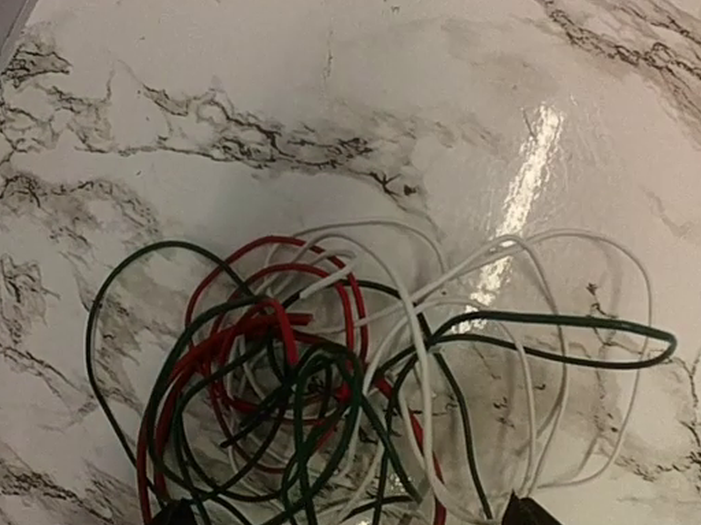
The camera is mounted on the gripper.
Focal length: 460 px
**Question:** How far is the spot at pixel (227,29) from me, looking through this camera, in cm? Tell me briefly.
**Answer:** The range from the camera to the spot at pixel (227,29) is 14.3 centimetres.

**Question:** Can you tell if the spot at pixel (78,345) is more than 30 centimetres away from the camera? (yes/no)
**Answer:** no

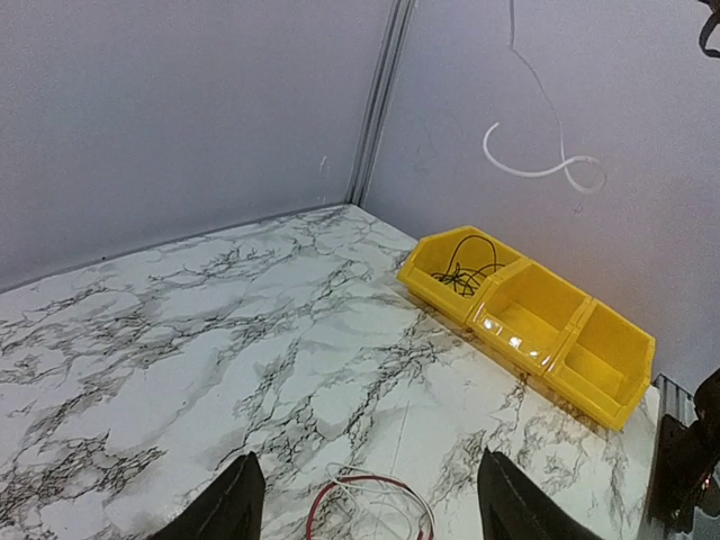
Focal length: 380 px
**Question:** How far is the spot at pixel (124,514) from me, looking through this camera, in cm? Tell me briefly.
**Answer:** The range from the camera to the spot at pixel (124,514) is 20.7 centimetres.

**Question:** Can you tell if the spot at pixel (234,466) is more than 20 centimetres away from the camera? (yes/no)
**Answer:** no

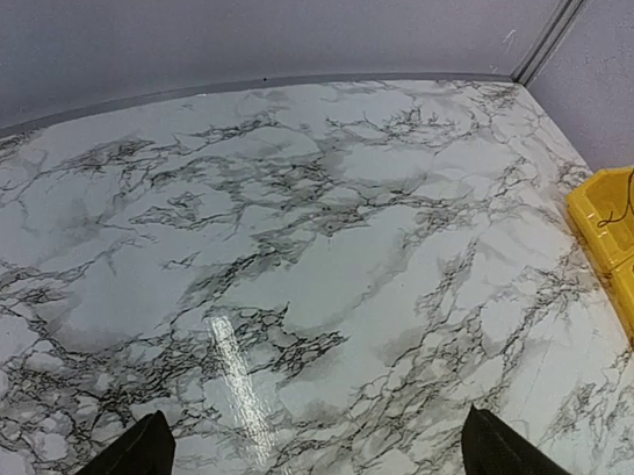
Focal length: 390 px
**Question:** How far is the spot at pixel (359,437) from me, looking through this camera, in cm? Tell me briefly.
**Answer:** The range from the camera to the spot at pixel (359,437) is 28.2 centimetres.

**Question:** Can you tell if the spot at pixel (503,400) is more than 15 centimetres away from the camera? (yes/no)
**Answer:** yes

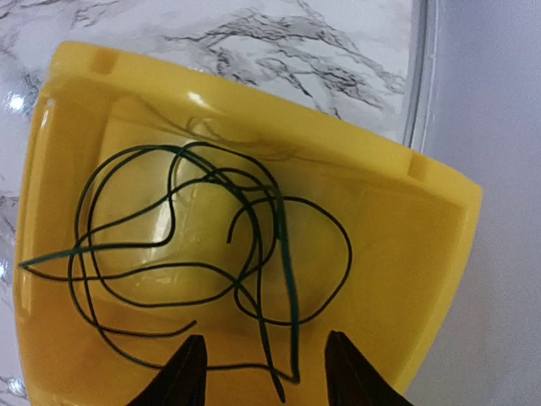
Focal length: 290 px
**Question:** How far is the spot at pixel (91,174) from me, looking through this camera, in cm? Tell me briefly.
**Answer:** The range from the camera to the spot at pixel (91,174) is 12.9 centimetres.

**Question:** Can you tell if the spot at pixel (305,317) is more than 30 centimetres away from the camera? (yes/no)
**Answer:** no

